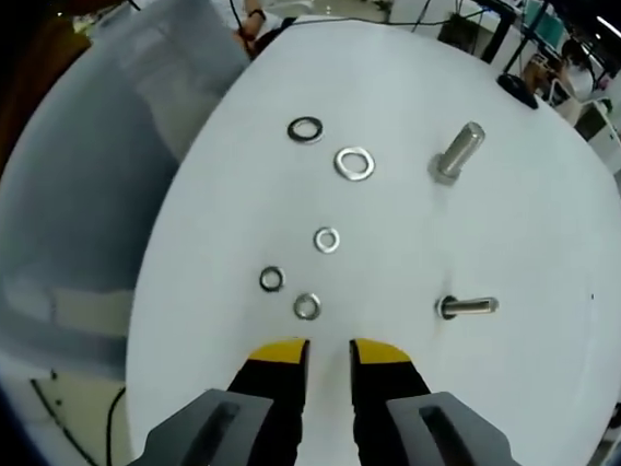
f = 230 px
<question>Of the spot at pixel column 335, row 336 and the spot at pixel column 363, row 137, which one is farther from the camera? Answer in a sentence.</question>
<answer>Of the two, the spot at pixel column 363, row 137 and the spot at pixel column 335, row 336, the farther is the spot at pixel column 363, row 137.</answer>
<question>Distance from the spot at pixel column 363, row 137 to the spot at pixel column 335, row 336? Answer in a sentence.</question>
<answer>Between the spot at pixel column 335, row 336 and the spot at pixel column 363, row 137, the distance is 17.5 cm.</answer>
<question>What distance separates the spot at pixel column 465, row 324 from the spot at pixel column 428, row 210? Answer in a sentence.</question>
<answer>The distance separating the spot at pixel column 465, row 324 and the spot at pixel column 428, row 210 is roughly 10.1 cm.</answer>
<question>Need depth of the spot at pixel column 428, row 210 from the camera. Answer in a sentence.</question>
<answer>Looking through the camera, the spot at pixel column 428, row 210 is about 17.8 cm away.</answer>
